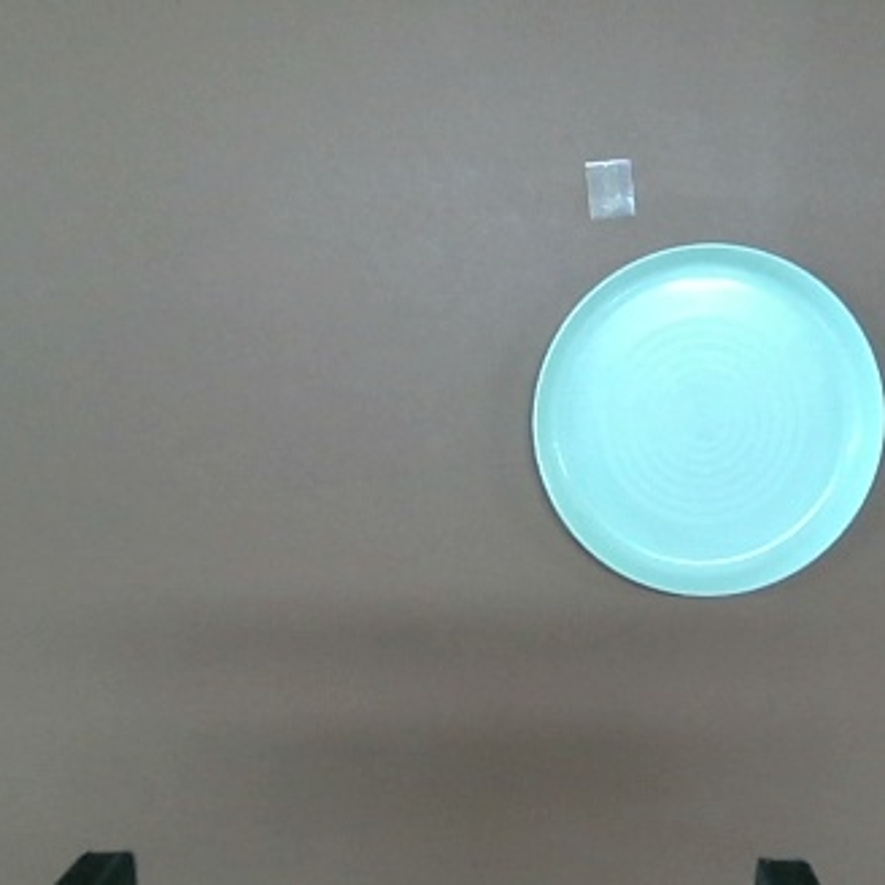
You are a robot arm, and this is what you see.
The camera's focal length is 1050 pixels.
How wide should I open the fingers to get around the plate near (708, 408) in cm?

18.5 cm.

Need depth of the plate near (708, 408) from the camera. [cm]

55.8 cm.

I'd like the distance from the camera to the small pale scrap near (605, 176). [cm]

54.7 cm.

